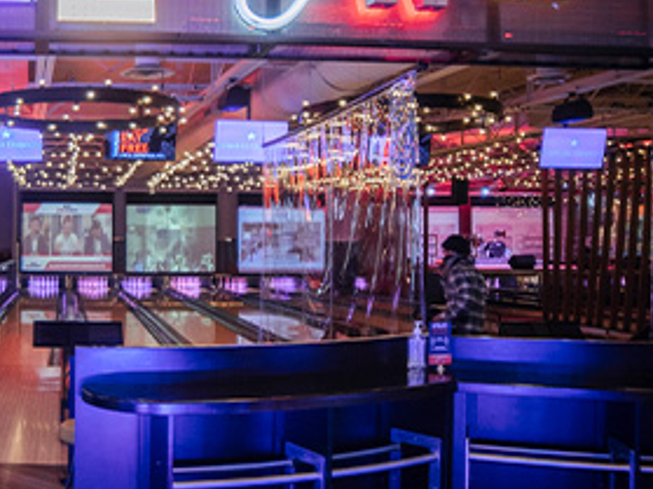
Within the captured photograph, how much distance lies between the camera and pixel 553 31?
4562 millimetres

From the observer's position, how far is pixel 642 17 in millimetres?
4726

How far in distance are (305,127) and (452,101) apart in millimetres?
1745

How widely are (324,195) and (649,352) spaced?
4.42m

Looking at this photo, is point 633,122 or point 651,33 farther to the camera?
point 633,122

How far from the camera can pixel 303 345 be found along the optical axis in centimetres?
387

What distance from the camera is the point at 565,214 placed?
14.2 meters

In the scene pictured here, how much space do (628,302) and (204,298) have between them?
8.13m

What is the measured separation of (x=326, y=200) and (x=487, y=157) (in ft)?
31.1

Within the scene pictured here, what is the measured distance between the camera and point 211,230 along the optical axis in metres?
22.3

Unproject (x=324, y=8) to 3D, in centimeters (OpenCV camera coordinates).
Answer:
(-5, -125, 406)

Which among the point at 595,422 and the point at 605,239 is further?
the point at 605,239

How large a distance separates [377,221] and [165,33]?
12.9 ft

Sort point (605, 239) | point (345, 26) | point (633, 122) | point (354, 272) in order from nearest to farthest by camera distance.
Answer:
point (345, 26)
point (354, 272)
point (605, 239)
point (633, 122)

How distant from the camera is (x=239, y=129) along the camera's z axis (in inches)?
397

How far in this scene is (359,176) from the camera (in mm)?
7329

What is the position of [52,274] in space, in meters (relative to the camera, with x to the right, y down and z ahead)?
(-7.83, 0.93, 20.17)

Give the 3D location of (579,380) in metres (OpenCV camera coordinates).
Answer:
(1.16, 0.67, 4.36)

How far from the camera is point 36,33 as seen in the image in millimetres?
3486

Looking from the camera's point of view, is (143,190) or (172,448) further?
(143,190)

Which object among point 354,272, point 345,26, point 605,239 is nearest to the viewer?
point 345,26

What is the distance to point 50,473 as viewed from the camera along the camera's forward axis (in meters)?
5.07

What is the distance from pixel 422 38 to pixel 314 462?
227cm
